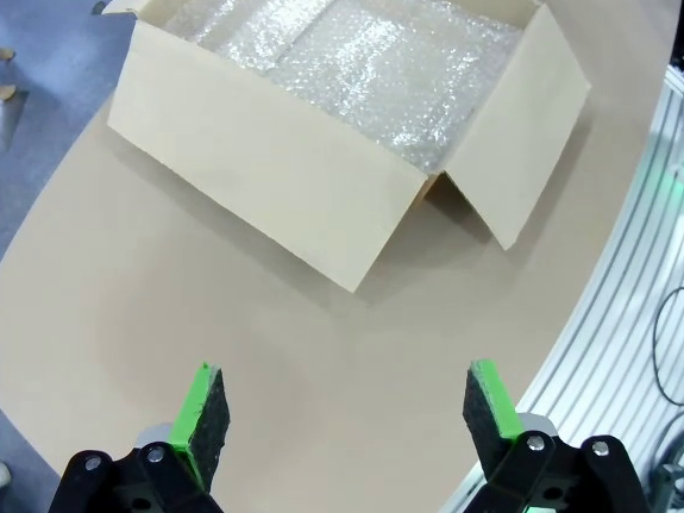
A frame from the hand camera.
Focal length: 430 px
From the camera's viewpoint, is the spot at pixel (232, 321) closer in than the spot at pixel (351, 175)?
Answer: no
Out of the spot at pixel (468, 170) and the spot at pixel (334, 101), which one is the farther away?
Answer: spot at pixel (334, 101)
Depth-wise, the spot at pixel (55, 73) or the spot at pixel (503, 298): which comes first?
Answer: spot at pixel (503, 298)
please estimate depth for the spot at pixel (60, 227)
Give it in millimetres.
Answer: 441
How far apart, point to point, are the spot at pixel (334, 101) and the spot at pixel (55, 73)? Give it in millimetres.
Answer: 1764
